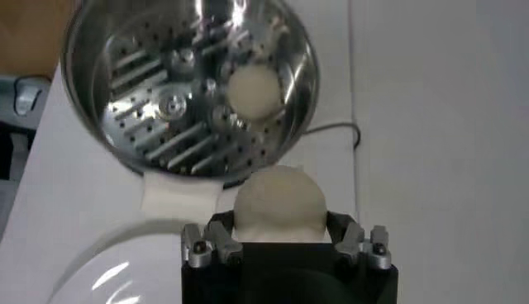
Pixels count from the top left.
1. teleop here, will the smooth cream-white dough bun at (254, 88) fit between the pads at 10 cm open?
Yes.
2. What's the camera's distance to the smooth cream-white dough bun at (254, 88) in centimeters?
35.9 cm.
